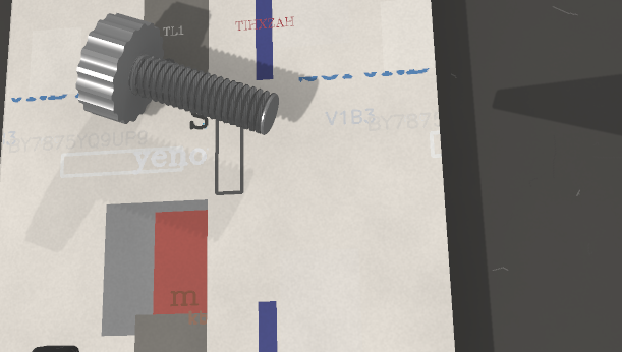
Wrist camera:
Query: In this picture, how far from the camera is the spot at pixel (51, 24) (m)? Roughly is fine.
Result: 0.23
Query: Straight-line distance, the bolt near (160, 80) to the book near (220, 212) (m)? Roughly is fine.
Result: 0.04
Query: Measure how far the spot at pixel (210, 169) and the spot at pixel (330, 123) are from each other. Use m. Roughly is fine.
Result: 0.04
